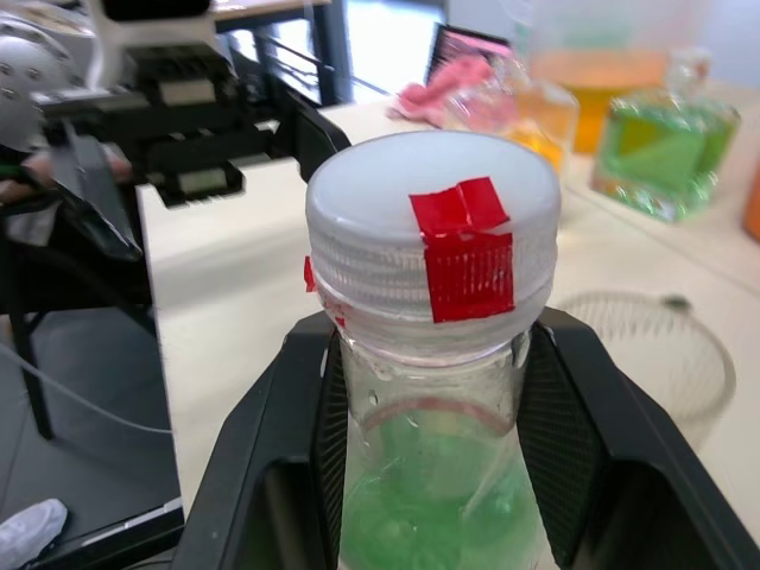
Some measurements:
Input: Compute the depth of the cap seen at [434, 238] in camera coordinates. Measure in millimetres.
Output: Its depth is about 57 millimetres.
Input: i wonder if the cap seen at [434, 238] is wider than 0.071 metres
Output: nope
